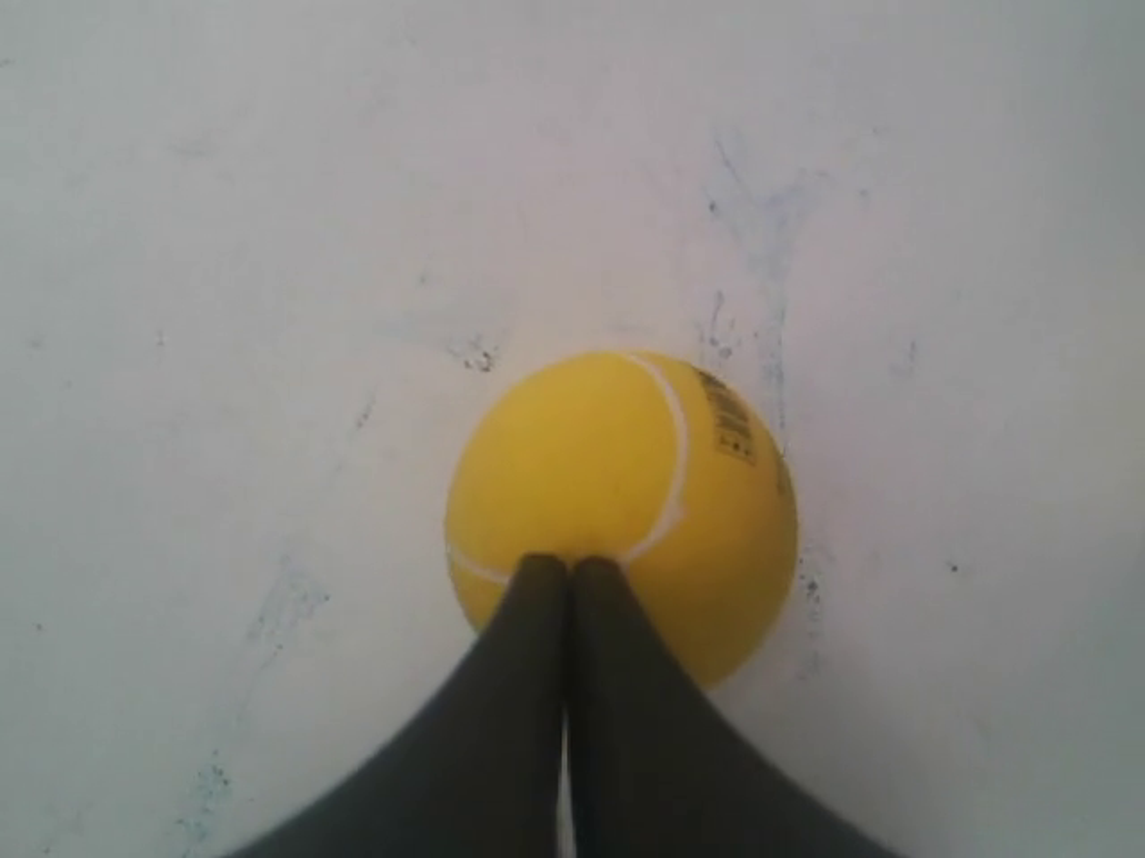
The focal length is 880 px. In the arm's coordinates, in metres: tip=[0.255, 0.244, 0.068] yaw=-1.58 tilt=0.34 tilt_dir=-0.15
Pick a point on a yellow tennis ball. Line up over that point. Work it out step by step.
Yellow tennis ball: at (618, 483)
Spot straight below the gripper: (548, 546)
Gap right in the image: about 0.009 m
Gap up in the image: about 0.018 m
Image right, in the arm's axes = (cos(yaw), sin(yaw)) = (cos(-1.58), sin(-1.58)) = (-0.009, -1.000)
Image up, in the arm's axes = (-sin(yaw), cos(yaw)) = (1.000, -0.009)
Move = gap right * image right + gap up * image up = 0.009 * (-0.009, -1.000) + 0.018 * (1.000, -0.009) = (0.018, -0.009) m
Target = tip + move = (0.255, 0.244) + (0.018, -0.009) = (0.273, 0.235) m
Distance to move = sqrt(0.018^2 + (-0.009)^2) = 0.02012 m
Lined up already (within 0.02 m)? 0.02012 >= 0.02, so no
